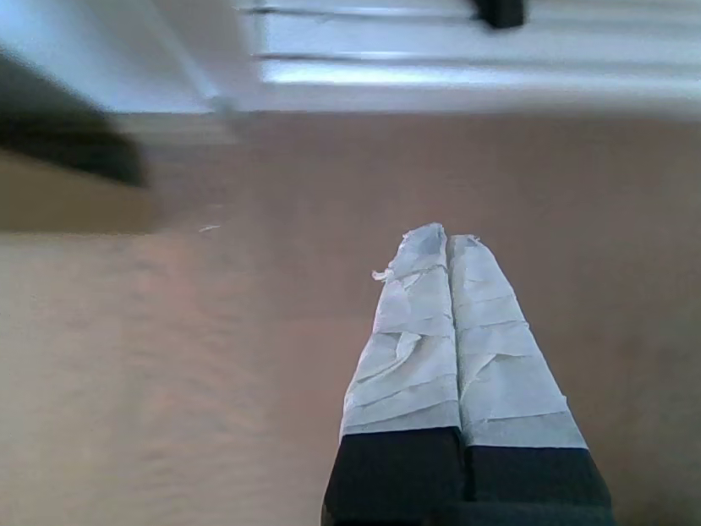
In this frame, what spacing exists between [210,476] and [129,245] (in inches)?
9.83

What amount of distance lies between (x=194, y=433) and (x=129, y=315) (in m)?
0.14

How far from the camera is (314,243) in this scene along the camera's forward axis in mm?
577

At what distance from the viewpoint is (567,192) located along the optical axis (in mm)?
594

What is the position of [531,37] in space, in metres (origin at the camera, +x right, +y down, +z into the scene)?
(0.175, -0.217, 0.515)

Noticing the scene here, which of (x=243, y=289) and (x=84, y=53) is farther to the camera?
(x=243, y=289)

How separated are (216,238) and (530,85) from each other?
34.6 cm

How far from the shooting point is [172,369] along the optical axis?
22.24 inches

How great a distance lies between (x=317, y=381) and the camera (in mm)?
580

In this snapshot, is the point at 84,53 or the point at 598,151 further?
the point at 598,151

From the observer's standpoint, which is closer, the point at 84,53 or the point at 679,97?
the point at 84,53

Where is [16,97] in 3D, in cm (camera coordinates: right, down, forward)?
(-23.2, -11.6, 39.9)

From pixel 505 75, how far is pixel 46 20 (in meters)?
0.38

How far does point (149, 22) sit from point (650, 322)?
1.917 ft

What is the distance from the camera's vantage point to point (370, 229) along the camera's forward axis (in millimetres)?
581

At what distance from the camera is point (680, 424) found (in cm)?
61.9

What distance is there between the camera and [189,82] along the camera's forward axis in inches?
16.70

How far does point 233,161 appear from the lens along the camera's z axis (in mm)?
565

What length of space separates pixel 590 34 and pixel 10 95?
1.630 feet

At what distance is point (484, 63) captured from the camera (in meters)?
0.52

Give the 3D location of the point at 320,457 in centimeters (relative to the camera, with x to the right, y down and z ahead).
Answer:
(-3.1, 20.8, 58.4)
